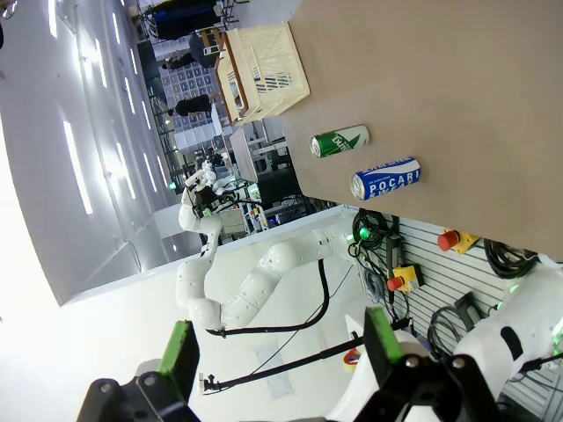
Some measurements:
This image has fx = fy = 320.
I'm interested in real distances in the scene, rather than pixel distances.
[INFO] direct distance the spot at [492, 186]–the spot at [414, 278]: 53 cm
[INFO] the spot at [476, 67] range from camera: 36 cm
[INFO] greater camera distance (the spot at [103, 348], the spot at [414, 278]): the spot at [103, 348]
[INFO] the spot at [492, 186] or the spot at [121, 295] farther away: the spot at [121, 295]
[INFO] 3D distance between the spot at [103, 348] and the spot at [476, 67]: 195 cm
